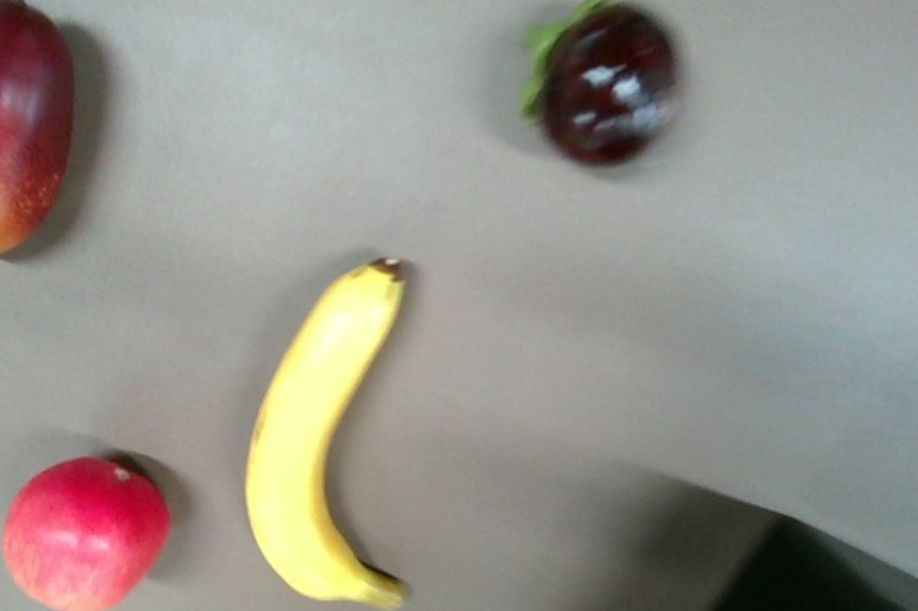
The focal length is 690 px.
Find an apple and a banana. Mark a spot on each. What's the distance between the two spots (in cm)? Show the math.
Apple: pixel (87, 519), depth ≈ 33.4 cm
Banana: pixel (332, 350), depth ≈ 31.9 cm
Offset across the image ≈ 14.6 cm
Depth offset = 33.4 - 31.9 = 1.5 cm
Straight-line distance = √(offset across the image² + depth offset²) = √(14.6² + 1.5²) = 14.7 cm
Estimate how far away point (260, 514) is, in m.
0.35
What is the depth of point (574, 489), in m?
0.37
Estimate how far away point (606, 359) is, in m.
0.34
